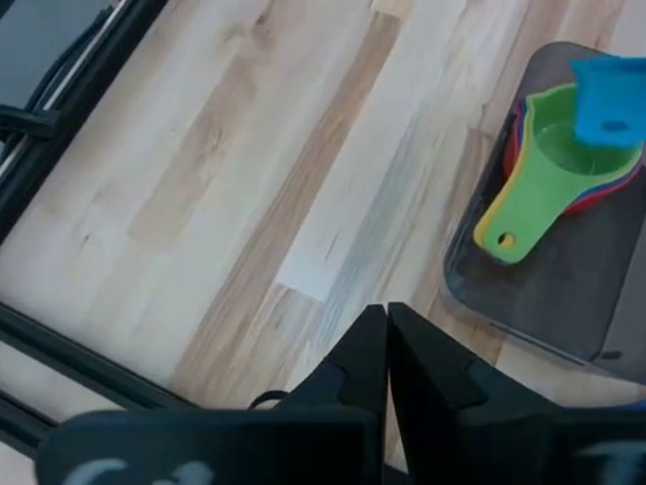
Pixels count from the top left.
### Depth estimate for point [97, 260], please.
14.2 in

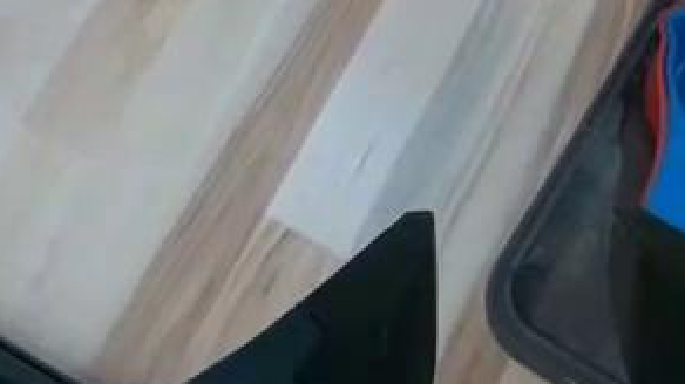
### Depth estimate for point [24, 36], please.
15.8 in

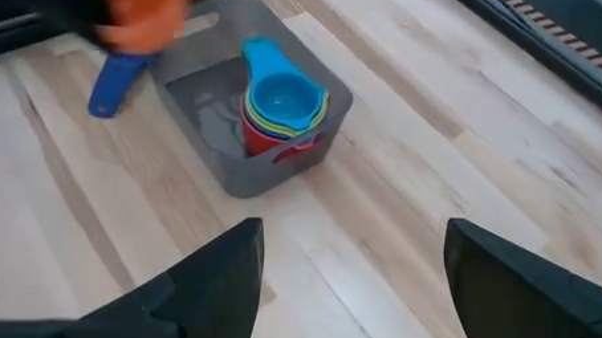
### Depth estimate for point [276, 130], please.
15.4 in

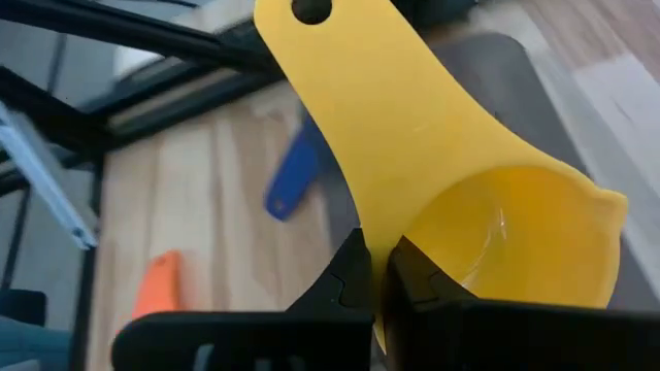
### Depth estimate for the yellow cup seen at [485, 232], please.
4.8 in

